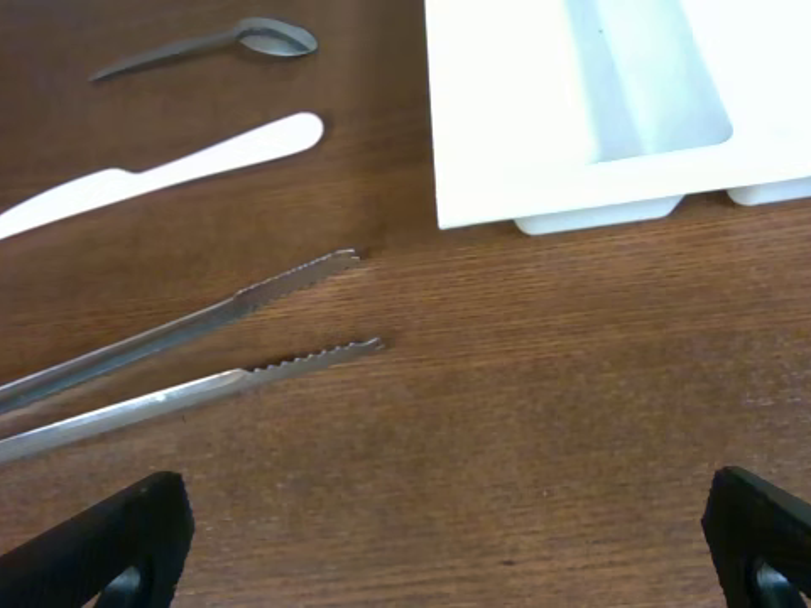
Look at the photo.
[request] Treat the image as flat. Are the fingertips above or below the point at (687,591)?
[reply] above
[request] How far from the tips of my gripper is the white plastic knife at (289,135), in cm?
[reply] roughly 21 cm
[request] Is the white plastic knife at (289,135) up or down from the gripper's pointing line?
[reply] up
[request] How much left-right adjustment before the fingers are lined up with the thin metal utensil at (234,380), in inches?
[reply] 3 in to the left
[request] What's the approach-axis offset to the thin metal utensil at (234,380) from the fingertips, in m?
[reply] roughly 0.10 m
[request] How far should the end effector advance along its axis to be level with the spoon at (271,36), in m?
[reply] roughly 0.25 m
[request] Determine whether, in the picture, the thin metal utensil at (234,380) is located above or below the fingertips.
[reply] above
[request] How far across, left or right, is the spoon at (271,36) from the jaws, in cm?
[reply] 10 cm to the left
